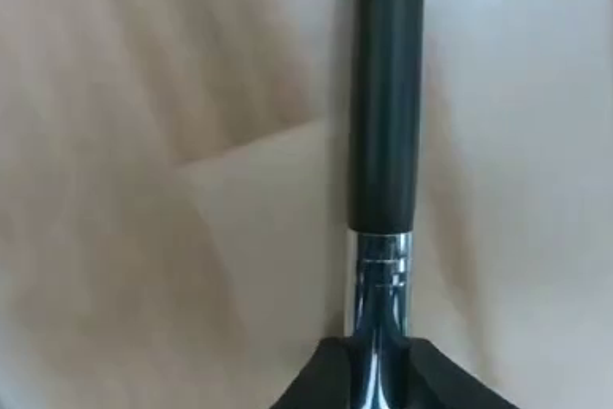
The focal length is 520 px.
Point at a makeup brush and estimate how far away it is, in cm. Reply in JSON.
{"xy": [379, 42], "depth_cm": 8.8}
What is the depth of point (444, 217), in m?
0.104
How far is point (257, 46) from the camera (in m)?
0.089
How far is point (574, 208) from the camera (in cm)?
10.8
